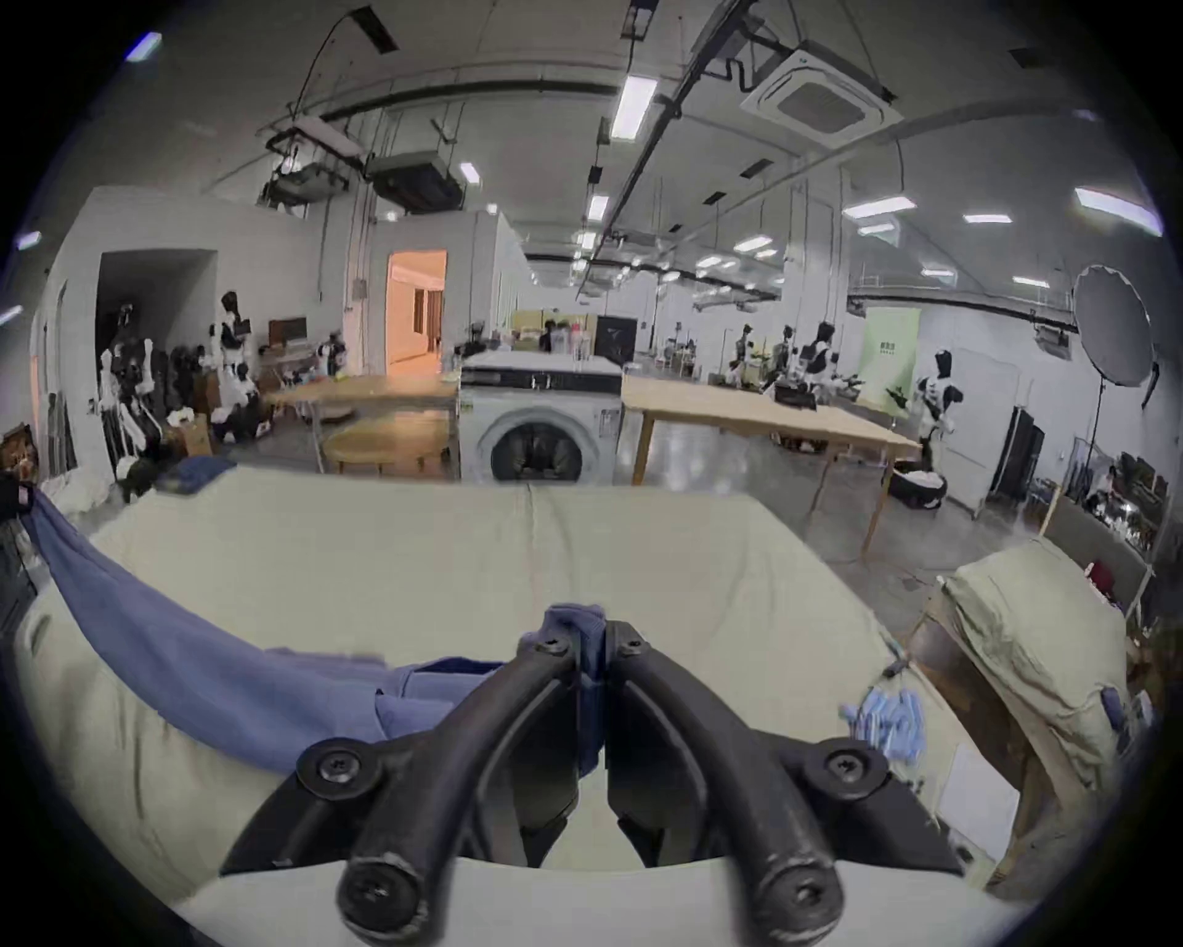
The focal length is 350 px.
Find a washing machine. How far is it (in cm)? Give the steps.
Location: (540, 415)
Edge pixels: (459, 416), (621, 418)
Size in pixels = √((621 - 459)² + (418 - 416)²) = 162 px
Physical size ≈ 58.7 cm
Depth = focal length · physical size / size in pixels = 350 · 58.7 / 162 = 126.8 cm
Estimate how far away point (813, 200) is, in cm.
411.5
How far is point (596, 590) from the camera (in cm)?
54.6
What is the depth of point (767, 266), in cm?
705.0
